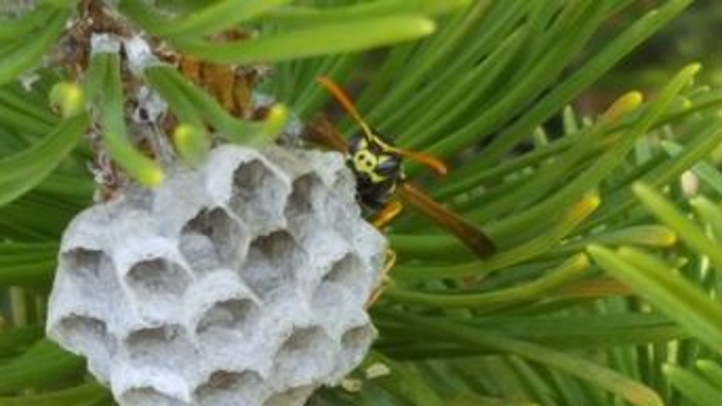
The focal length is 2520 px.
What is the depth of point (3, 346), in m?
0.193
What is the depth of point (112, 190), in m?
0.181
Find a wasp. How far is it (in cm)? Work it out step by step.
Pixel: (392, 177)
Opposite edges: (318, 83), (487, 257)
Apparent size = √((487 - 318)² + (257 - 83)²) = 243 px
Real size ≈ 1.8 cm
Distance = focal length · real size / apparent size = 2520 · 1.8 / 243 = 18.7 cm
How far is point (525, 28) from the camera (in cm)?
19.4
